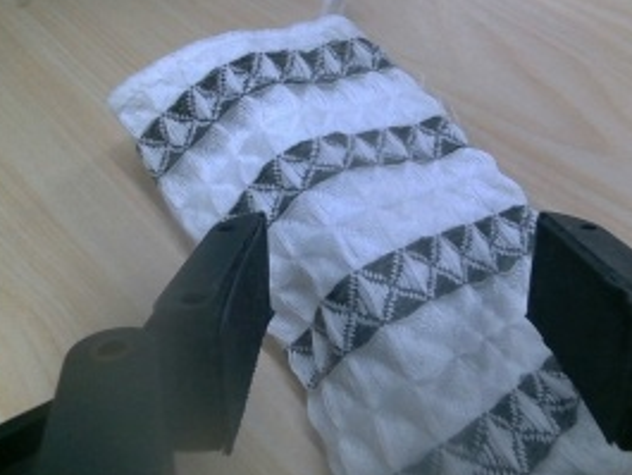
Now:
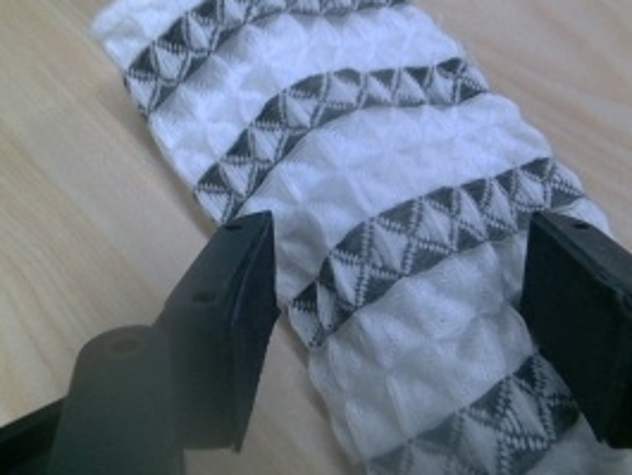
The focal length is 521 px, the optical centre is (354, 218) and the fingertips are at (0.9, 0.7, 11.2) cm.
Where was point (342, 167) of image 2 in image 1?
[330, 225]
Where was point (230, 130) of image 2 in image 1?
[231, 191]
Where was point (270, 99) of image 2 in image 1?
[266, 163]
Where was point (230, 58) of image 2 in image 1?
[230, 125]
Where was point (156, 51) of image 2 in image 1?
[164, 121]
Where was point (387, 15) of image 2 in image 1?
[373, 79]
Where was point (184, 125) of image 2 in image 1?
[191, 186]
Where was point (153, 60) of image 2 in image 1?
[162, 130]
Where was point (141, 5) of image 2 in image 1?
[152, 81]
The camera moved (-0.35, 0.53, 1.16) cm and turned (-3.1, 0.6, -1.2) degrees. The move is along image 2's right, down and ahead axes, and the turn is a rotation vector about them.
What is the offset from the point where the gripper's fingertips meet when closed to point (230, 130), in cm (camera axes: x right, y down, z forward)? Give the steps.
Match in image 1: (231, 191)
Lens distortion: small
Without the rotation = (231, 191) rotated by (3.1, -0.6, 1.2) degrees = (226, 160)
Parallax in y = 160 - 130 = 30 px
Pixels from centre = 160 - 218 = -58 px
Depth = (focal length * move down - pixels from centre * move ahead) / parallax = (521 * 0.53 - (-58) * 1.16) / 30 = (276.13 - (-67.28)) / 30 = 343.41 / 30 = 11.4 cm
Right of the camera = (x - centre x) * depth / focal length = (230 - 354) * 11.4 / 521 = -2.7 cm
Down from the camera = (y - centre y) * depth / focal length = (130 - 218) * 11.4 / 521 = -1.9 cm
Offset = (right, down, depth) - fingertips = (-2.7, -1.9, 11.4) - (0.9, 0.7, 11.2) = (-3.6, -2.6, 0.2) cm
Between the fingers? no
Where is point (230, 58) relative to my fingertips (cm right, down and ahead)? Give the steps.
Match in image 1: (230, 125)
Lens distortion: small
Without the rotation = (230, 125) rotated by (3.1, -0.6, 1.2) degrees = (225, 93)
Parallax in y = 93 - 58 = 35 px
Pixels from centre = 93 - 218 = -125 px
Depth = (focal length * move down - pixels from centre * move ahead) / parallax = (521 * 0.53 - (-125) * 1.16) / 35 = (276.13 - (-145)) / 35 = 421.13 / 35 = 12.0 cm
Right of the camera = (x - centre x) * depth / focal length = (230 - 354) * 12.0 / 521 = -2.9 cm
Down from the camera = (y - centre y) * depth / focal length = (58 - 218) * 12.0 / 521 = -3.7 cm
Offset = (right, down, depth) - fingertips = (-2.9, -3.7, 12.0) - (0.9, 0.7, 11.2) = (-3.8, -4.4, 0.8) cm
Between the fingers? no
